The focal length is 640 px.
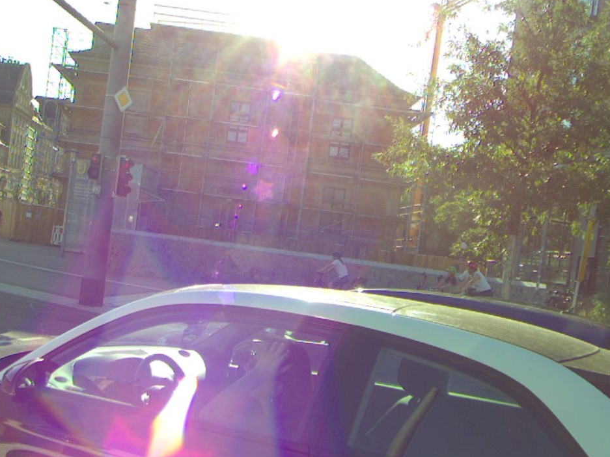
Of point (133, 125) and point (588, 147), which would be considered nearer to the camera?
point (588, 147)

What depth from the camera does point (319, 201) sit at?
38.6m

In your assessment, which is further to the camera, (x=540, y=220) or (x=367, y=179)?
(x=367, y=179)

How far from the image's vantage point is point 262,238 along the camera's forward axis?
34.3 metres

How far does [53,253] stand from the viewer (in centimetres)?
2722

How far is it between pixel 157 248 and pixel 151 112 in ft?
62.1

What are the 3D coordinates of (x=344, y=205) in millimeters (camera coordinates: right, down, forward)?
(2211, -1284, 38931)

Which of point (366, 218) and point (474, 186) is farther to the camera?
point (366, 218)

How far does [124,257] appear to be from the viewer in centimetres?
2068

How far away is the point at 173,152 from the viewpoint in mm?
35807

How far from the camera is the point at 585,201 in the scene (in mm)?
9182

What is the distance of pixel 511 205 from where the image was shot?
32.4ft

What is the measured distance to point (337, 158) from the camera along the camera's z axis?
128ft

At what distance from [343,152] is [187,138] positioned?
11.8 m

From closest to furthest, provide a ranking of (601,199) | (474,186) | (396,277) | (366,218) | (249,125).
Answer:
1. (601,199)
2. (474,186)
3. (396,277)
4. (249,125)
5. (366,218)

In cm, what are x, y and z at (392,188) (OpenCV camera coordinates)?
(500, -229, 3914)

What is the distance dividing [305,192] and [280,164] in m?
2.83

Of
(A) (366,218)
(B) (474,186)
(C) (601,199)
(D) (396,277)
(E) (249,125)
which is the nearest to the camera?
(C) (601,199)

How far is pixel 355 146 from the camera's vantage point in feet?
128

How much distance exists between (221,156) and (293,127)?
16.3 ft

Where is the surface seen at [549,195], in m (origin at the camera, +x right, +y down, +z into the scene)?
(3.25, -0.41, 9.19)

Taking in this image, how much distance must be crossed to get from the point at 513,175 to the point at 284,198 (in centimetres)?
2923

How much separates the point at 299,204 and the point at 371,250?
5.74m
